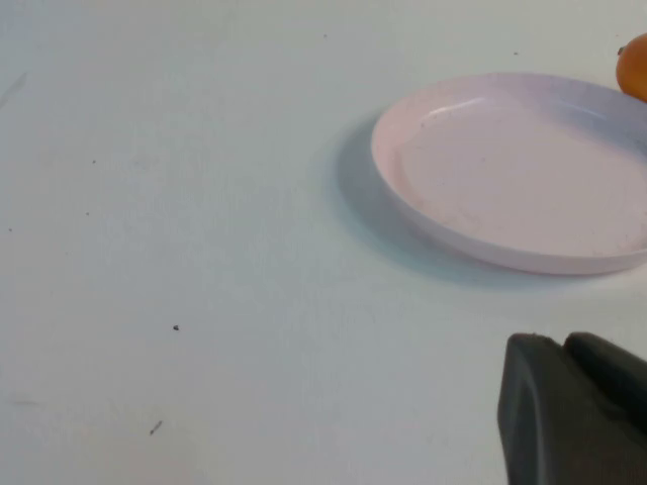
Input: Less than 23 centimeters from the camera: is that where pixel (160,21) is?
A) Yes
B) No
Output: B) No
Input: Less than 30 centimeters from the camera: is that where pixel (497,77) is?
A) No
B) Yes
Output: A) No
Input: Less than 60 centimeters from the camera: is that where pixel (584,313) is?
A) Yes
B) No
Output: A) Yes
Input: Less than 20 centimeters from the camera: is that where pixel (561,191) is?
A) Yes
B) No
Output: B) No
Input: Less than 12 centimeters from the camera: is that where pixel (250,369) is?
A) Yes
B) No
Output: B) No
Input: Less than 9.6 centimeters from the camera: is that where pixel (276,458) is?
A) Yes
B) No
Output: B) No
